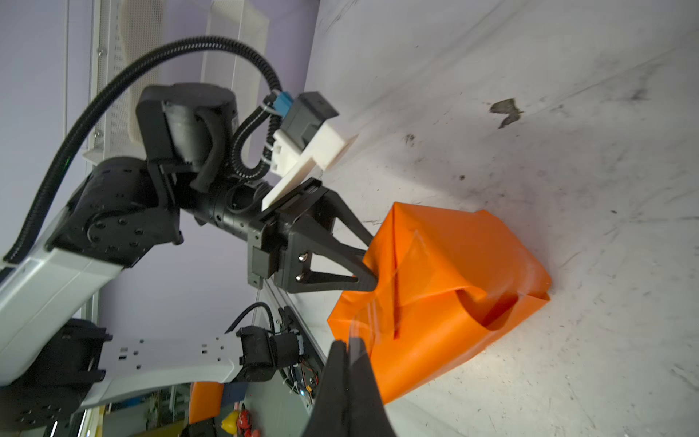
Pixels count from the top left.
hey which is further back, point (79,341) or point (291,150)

Of point (79,341) and point (291,150), the one with the larger depth is point (79,341).

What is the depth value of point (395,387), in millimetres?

Measured from the camera, point (395,387) is 168 mm away.

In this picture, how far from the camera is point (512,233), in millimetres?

Point (512,233) sits 229 mm from the camera.

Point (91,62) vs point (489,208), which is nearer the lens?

In the comparison between point (91,62) and point (489,208), the closer to the camera is point (489,208).

